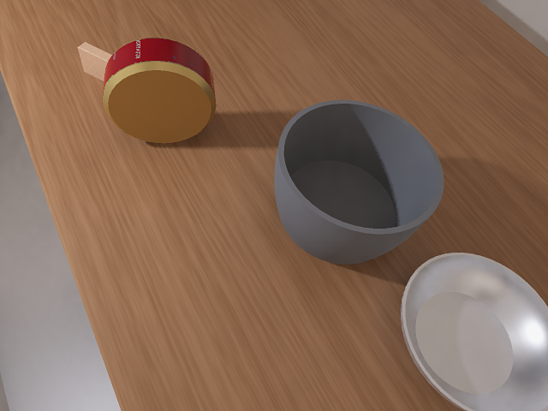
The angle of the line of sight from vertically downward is 34°.
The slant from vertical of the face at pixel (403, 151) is 5°.
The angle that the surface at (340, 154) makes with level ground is 75°.
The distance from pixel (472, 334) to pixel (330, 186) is 15.4 centimeters.
